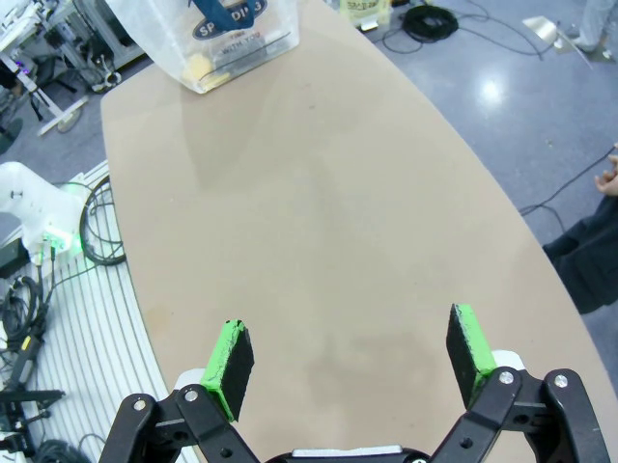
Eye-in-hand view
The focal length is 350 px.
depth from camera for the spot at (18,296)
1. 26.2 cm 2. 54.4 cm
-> 2.
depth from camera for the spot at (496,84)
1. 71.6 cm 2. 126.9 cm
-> 2.
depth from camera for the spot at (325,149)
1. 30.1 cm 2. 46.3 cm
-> 2.
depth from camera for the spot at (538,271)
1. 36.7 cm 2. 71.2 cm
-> 1.
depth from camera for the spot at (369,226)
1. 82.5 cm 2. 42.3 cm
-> 2.
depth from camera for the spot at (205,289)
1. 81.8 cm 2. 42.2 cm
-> 2.
